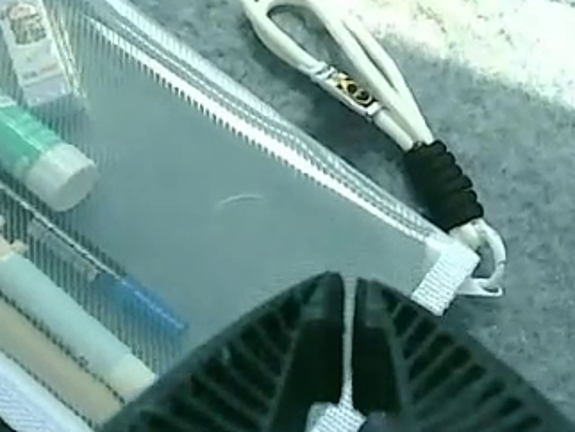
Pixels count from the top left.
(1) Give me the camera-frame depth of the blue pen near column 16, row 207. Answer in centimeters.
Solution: That's 28.1 centimeters.
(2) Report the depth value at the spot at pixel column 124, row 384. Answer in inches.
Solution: It's about 10.2 inches away.
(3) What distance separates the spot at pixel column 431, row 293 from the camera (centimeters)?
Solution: The camera is 26.4 centimeters from the spot at pixel column 431, row 293.
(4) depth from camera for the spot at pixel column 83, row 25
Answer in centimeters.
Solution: Approximately 30.0 centimeters.
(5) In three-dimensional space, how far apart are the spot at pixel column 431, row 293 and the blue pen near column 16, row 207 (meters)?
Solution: Approximately 0.139 meters.
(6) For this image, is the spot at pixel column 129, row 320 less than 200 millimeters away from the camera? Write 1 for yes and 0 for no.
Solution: 0
